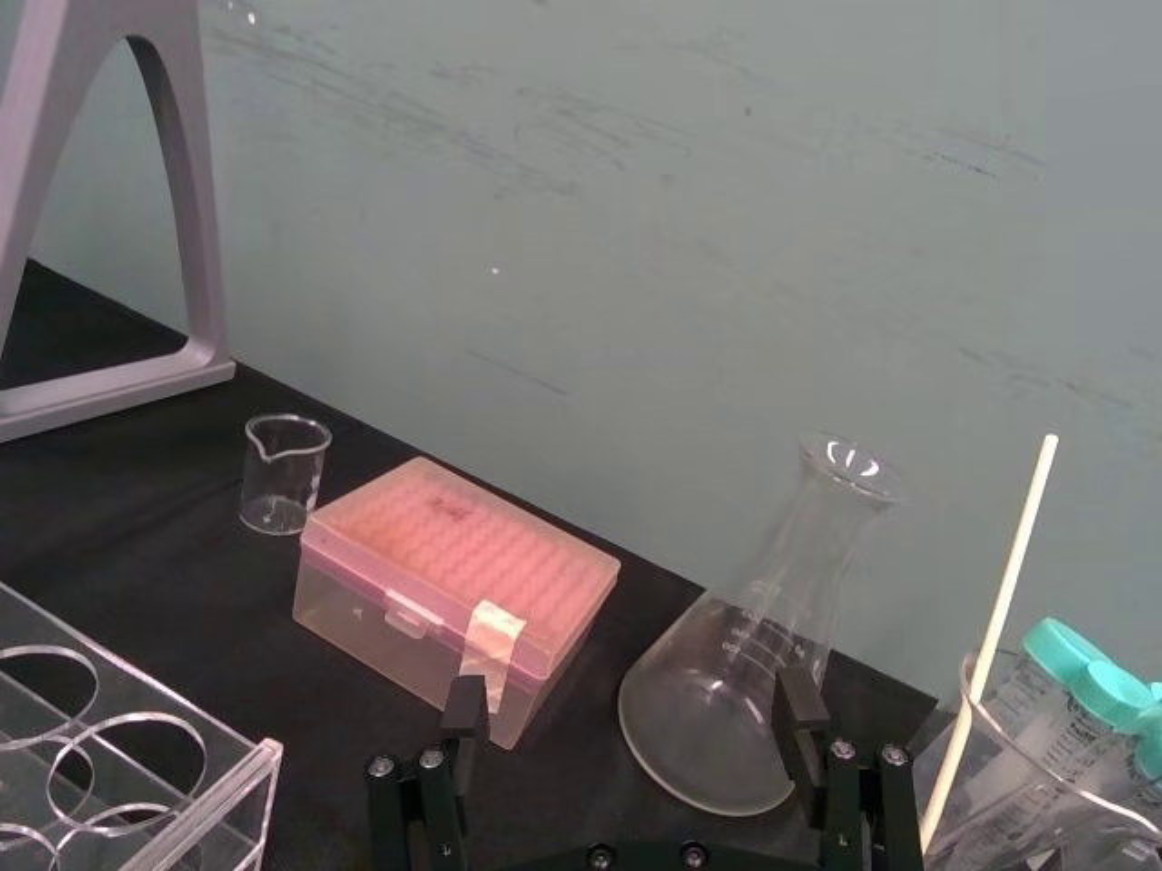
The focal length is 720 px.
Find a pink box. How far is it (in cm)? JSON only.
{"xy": [454, 583], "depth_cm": 28.6}
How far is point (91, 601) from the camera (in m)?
0.28
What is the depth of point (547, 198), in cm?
65.0
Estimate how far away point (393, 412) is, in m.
0.79
